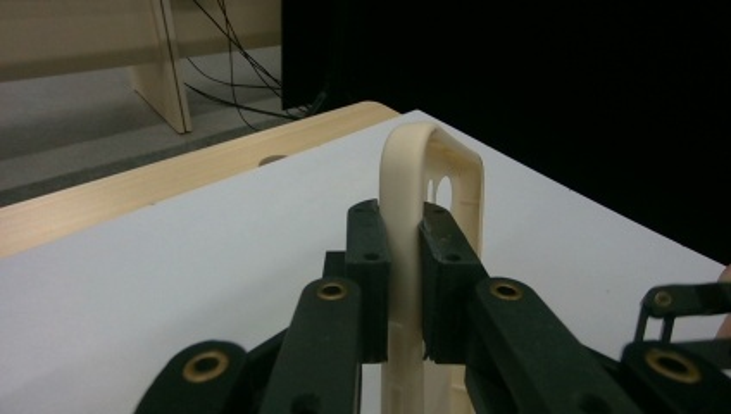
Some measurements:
Would you say the spot at pixel (40,364) sits under 20 inches away from the camera? -> Yes
what is distance of the spot at pixel (200,318) to the camera
Reply in plain English. -> About 10.6 inches from the camera.
Can you measure the spot at pixel (181,307) to the spot at pixel (323,250)? Reply in plain English. -> My estimate is 4.7 inches.
Length of the straight line joining the spot at pixel (16,275) and the spot at pixel (200,318)? Reply in plain English. -> About 5.6 inches, straight-line.
